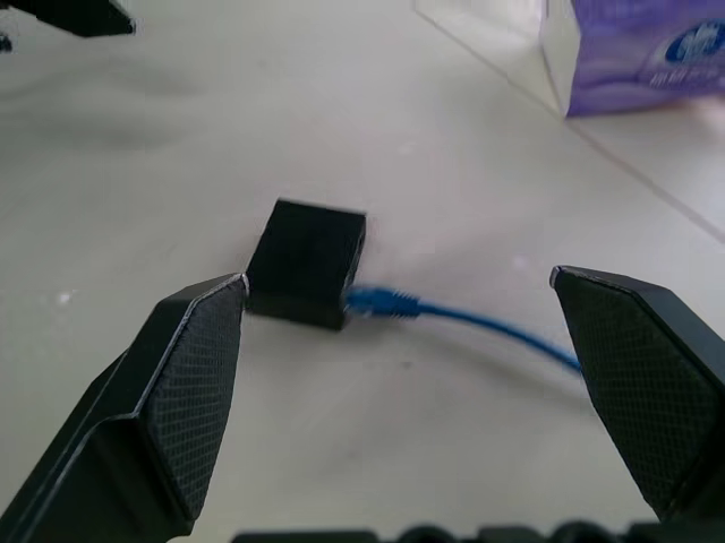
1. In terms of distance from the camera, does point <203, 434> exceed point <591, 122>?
no
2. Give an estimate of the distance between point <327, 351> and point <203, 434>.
10.9 cm
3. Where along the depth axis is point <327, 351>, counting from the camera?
18.1 cm
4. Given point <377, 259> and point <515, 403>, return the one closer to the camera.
point <515, 403>
